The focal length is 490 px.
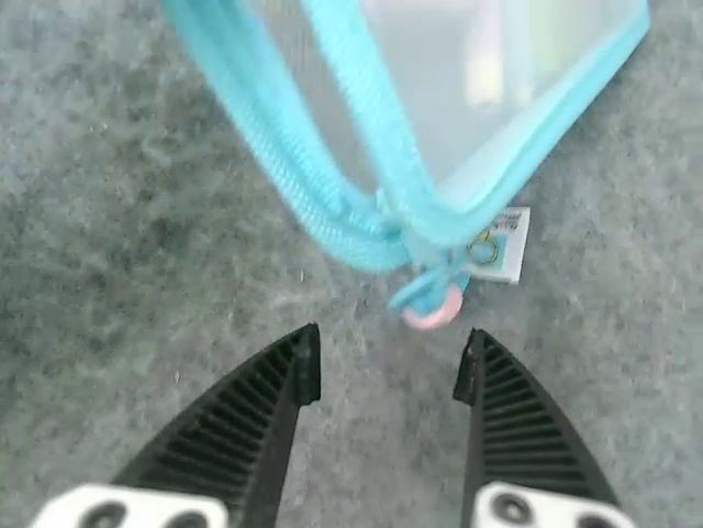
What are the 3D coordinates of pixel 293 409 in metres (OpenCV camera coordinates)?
(-0.016, 0.033, 0.114)

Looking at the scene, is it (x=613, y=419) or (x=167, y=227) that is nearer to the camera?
(x=167, y=227)

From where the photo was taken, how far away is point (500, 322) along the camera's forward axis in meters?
0.202

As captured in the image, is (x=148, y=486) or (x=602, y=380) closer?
(x=148, y=486)

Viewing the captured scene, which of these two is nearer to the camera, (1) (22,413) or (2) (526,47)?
(1) (22,413)

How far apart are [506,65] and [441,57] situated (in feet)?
0.095

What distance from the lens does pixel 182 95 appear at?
0.622 feet

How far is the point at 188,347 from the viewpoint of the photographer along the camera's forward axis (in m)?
0.182

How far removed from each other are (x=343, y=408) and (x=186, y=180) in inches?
4.12

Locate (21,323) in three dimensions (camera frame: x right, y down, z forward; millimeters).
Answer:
(-120, 21, 174)

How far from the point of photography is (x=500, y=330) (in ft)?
0.663

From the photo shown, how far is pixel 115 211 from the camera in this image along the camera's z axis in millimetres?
182

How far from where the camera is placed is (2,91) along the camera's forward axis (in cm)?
18.0

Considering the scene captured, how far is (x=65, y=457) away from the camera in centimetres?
17.2

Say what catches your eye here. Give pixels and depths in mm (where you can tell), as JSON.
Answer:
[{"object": "small label", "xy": [497, 245], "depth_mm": 204}, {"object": "zipper", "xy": [432, 306]}]

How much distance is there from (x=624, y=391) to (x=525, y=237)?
7.7 centimetres

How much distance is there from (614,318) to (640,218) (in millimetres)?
46

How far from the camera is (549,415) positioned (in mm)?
97
